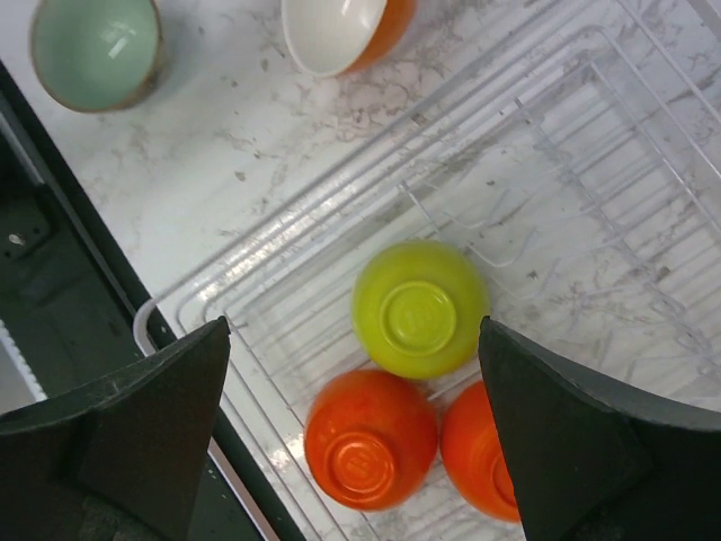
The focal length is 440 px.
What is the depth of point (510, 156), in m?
0.371
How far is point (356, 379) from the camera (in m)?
0.348
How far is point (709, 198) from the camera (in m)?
0.348
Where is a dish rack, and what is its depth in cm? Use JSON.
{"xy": [561, 160], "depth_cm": 36.5}
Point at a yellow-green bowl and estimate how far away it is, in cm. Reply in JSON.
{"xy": [421, 304], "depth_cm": 29.9}
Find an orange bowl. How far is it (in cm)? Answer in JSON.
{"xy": [471, 453], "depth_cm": 31.2}
